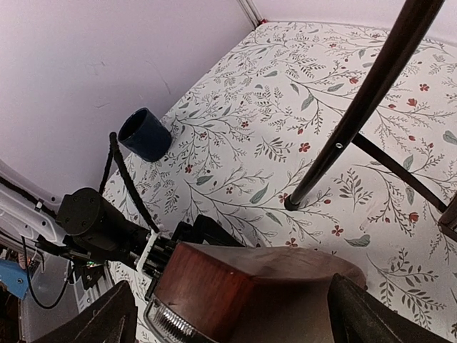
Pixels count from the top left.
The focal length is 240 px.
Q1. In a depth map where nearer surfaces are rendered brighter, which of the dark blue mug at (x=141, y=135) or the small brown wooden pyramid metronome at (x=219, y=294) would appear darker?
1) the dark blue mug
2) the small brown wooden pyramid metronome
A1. 1

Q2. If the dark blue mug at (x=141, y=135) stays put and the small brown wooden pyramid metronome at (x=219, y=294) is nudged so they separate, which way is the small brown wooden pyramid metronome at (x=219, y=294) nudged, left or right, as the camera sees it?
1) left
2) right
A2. 2

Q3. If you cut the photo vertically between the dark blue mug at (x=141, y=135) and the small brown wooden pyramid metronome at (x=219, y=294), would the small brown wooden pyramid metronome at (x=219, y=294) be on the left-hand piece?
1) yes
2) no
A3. 2

